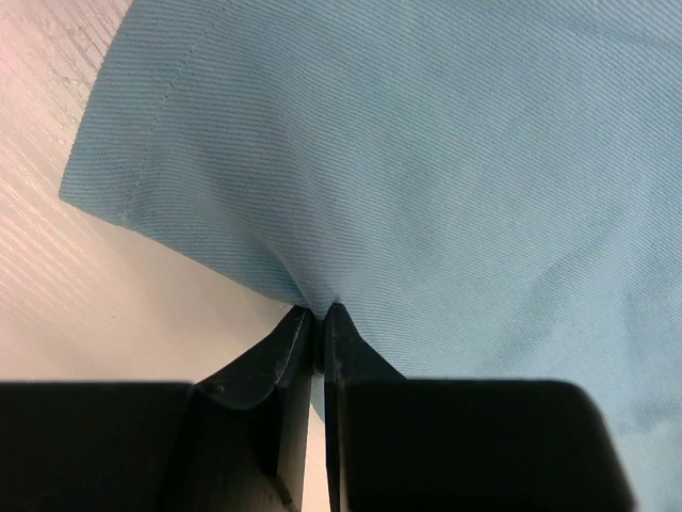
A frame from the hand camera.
Check which of the fabric at pixel (426, 160) and the surface at (141, 329) is farther from the camera. Answer: The surface at (141, 329)
distance from camera to the surface at (385, 229)? Answer: 16 centimetres
I'm checking: the surface at (569, 253) further than 30 centimetres from the camera? Answer: No
Compute the depth of the surface at (372, 150) in camera coordinates. Answer: 14 centimetres
